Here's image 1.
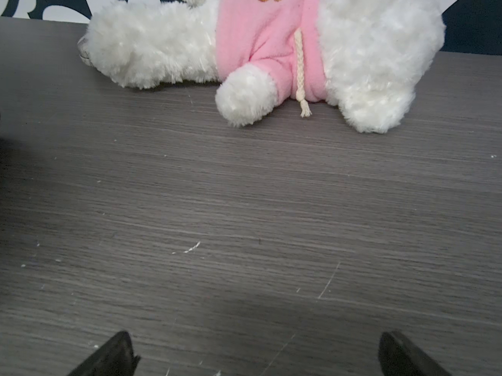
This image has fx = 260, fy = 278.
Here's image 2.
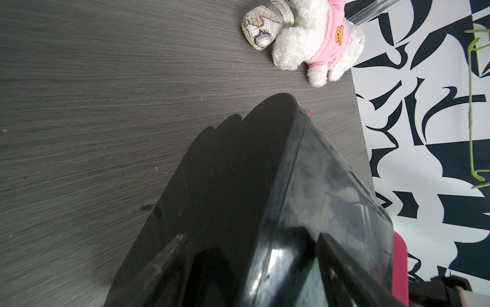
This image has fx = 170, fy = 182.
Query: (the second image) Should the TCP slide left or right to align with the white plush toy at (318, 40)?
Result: I'd say right.
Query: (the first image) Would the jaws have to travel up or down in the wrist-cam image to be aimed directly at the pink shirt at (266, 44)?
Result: That's a move up.
